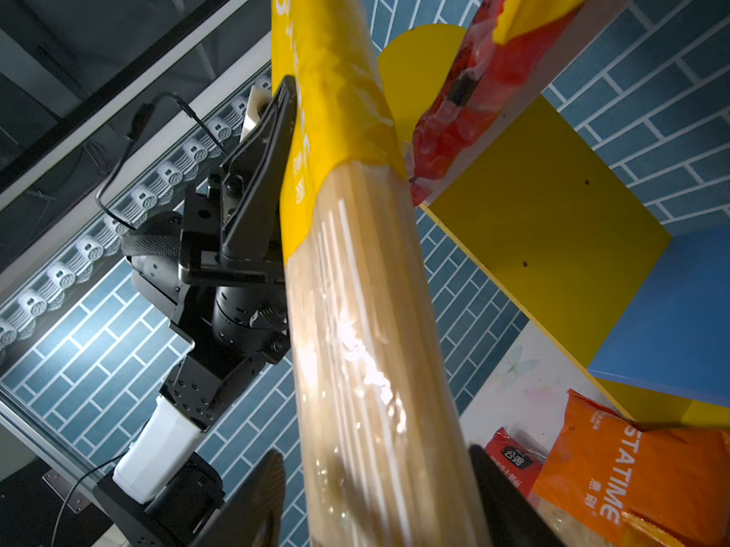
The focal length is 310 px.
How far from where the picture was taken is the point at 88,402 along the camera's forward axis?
26.40 inches

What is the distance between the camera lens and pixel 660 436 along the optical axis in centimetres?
30.9

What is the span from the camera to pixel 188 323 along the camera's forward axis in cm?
24.7

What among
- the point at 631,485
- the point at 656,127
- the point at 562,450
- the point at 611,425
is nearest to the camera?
the point at 631,485

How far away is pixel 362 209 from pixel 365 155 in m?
0.016

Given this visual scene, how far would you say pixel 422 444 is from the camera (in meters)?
0.064

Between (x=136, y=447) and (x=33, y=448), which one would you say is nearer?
(x=136, y=447)

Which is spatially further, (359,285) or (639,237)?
(639,237)

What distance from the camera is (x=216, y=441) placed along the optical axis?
27.33 inches

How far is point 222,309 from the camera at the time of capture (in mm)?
221

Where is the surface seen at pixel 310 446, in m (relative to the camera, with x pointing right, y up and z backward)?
(-0.016, -0.048, -0.089)

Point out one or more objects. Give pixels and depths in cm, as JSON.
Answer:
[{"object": "blue board", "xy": [720, 303], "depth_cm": 27.8}]

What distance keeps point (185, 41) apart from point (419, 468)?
2.332 m

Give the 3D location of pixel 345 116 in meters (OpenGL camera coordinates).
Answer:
(-0.005, 0.042, -0.091)

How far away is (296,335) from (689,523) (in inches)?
15.80

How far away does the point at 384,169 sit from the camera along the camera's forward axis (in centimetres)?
8.8

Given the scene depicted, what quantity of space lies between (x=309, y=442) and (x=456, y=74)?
15.1 cm

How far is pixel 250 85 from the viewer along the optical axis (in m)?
0.794
